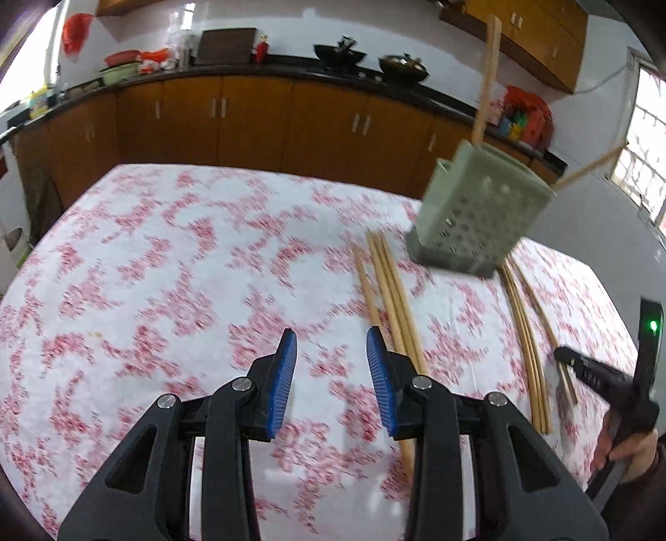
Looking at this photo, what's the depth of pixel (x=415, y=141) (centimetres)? 122.8 centimeters
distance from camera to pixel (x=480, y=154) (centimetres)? 17.5 centimeters
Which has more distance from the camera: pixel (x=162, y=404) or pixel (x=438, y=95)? Pixel (x=438, y=95)
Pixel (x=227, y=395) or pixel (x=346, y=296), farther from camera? Pixel (x=346, y=296)
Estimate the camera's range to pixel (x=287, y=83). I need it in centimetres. 100.5 centimeters
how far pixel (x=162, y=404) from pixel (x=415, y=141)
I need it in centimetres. 147.8 centimeters
